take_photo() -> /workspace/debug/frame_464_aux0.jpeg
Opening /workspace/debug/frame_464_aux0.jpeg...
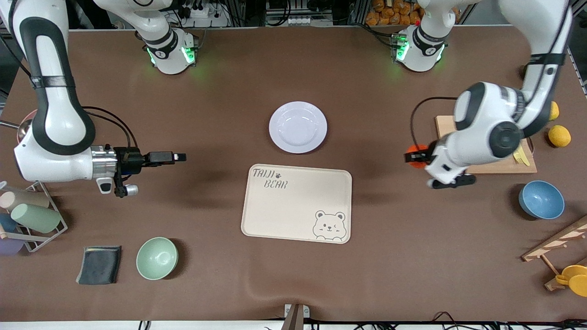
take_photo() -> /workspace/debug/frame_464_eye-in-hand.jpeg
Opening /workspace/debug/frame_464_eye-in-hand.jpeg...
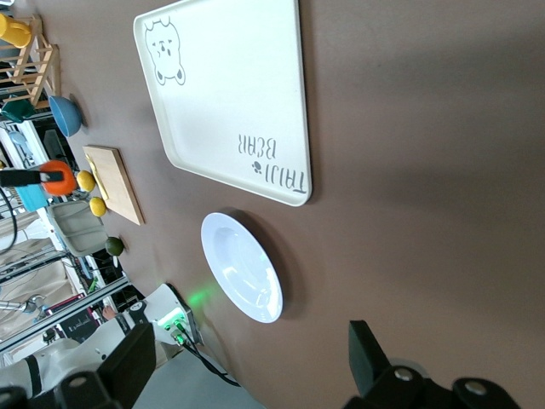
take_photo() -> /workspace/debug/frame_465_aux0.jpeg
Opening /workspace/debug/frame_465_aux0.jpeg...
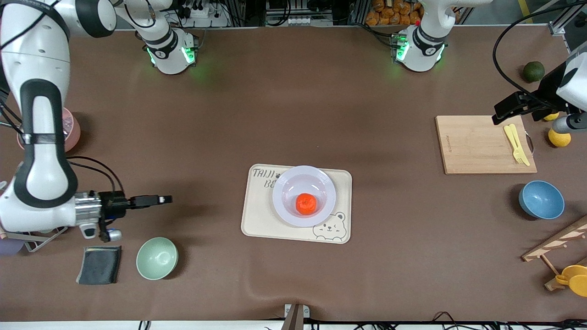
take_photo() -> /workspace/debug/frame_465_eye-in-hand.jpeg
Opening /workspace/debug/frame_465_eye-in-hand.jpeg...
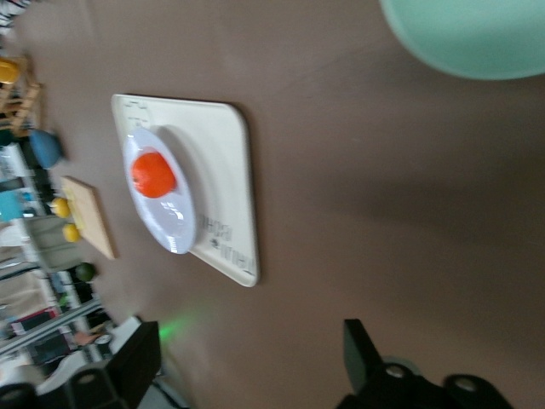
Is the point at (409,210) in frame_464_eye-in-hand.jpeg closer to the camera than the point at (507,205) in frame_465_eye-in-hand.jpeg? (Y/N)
N
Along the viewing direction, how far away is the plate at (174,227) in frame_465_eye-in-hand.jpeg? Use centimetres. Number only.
61.6
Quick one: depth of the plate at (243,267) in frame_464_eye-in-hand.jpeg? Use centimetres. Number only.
62.1
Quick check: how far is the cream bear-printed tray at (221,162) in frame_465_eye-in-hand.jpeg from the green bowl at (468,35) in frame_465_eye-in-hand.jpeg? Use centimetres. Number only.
32.1
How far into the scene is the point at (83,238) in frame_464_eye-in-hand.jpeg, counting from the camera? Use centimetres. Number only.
216.1
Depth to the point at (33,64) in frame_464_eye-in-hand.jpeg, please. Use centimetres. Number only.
103.4
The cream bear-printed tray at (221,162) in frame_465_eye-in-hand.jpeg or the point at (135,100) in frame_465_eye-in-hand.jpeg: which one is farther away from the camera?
point at (135,100) in frame_465_eye-in-hand.jpeg
